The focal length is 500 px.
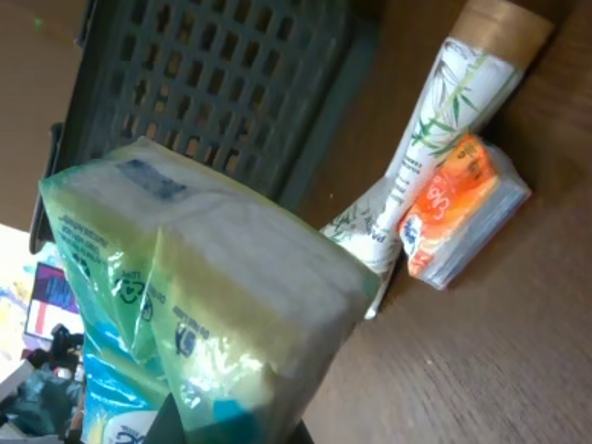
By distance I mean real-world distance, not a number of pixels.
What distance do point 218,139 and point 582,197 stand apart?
1.186 feet

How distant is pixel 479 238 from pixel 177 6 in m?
0.344

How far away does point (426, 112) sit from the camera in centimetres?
30.7

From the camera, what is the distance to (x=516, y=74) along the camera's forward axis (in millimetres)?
293

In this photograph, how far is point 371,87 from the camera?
51.5 centimetres

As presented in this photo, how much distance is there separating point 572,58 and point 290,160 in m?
0.325

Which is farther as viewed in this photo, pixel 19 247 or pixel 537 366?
pixel 19 247

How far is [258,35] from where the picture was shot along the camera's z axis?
1.610 ft

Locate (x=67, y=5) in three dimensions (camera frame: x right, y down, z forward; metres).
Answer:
(-0.447, -0.427, 0.927)

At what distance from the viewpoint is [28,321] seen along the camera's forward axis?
2.690m

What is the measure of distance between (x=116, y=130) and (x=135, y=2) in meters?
0.123

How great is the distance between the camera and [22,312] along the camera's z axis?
2.973 m

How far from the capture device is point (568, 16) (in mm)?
294

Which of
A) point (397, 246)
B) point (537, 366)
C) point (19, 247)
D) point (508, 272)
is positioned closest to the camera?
point (537, 366)

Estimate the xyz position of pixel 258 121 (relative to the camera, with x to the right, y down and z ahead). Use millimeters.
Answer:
(-41, -107, 530)

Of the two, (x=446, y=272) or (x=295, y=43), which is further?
(x=295, y=43)

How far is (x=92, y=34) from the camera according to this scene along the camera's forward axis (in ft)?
1.456

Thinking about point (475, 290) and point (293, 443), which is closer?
point (293, 443)

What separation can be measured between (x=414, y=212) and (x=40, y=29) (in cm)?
92.7

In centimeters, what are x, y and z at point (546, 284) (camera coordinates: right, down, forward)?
(11.4, 2.9, 24.4)

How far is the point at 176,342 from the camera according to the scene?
0.198 feet

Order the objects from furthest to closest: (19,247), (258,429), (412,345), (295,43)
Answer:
(19,247) > (295,43) > (412,345) > (258,429)

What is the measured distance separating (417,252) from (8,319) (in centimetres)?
336.1
